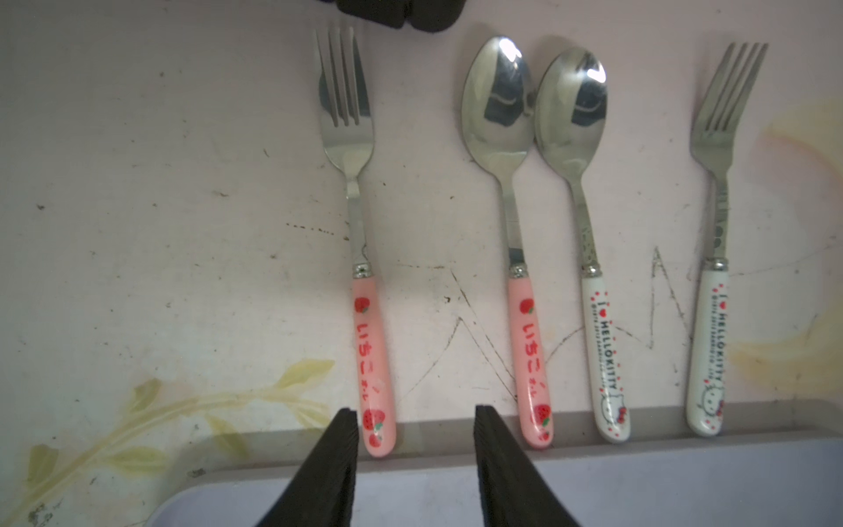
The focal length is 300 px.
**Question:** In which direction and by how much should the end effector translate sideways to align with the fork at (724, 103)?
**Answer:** 15.4 cm right.

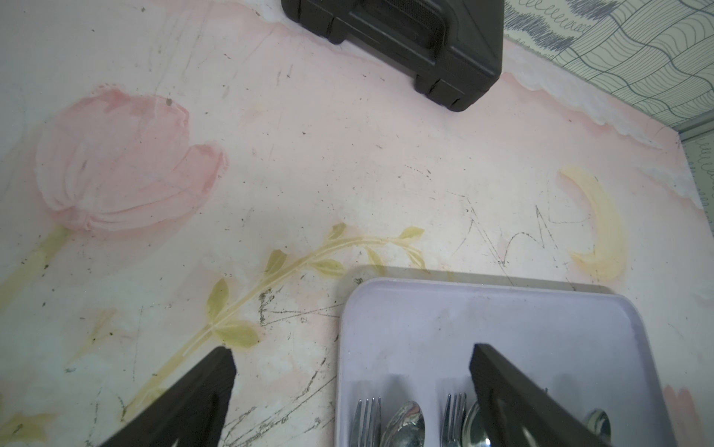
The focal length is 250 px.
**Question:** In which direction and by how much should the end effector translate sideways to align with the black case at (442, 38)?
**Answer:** 8.9 cm right.

